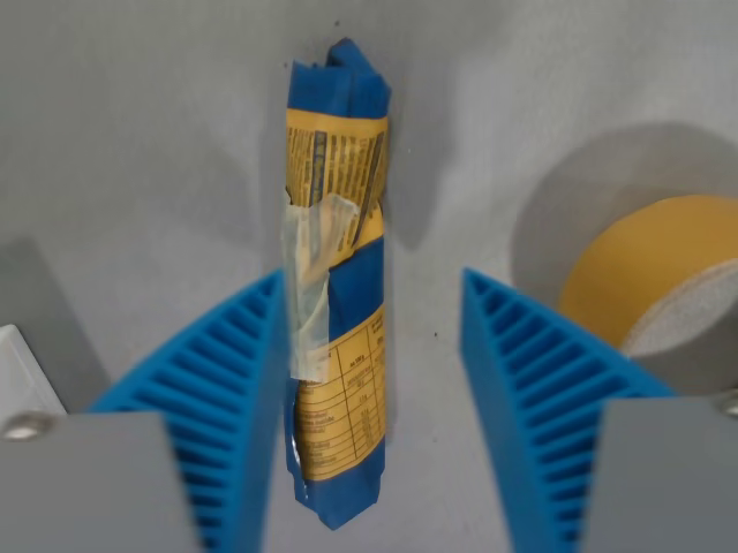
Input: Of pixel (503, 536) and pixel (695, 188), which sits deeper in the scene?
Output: pixel (503, 536)
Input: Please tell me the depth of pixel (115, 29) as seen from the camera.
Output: 20.5 centimetres
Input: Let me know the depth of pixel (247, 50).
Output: 20.8 centimetres
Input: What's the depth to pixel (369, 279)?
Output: 21.9 centimetres
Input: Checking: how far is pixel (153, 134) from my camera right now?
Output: 21.7 centimetres
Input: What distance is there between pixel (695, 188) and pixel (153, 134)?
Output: 17.3 centimetres
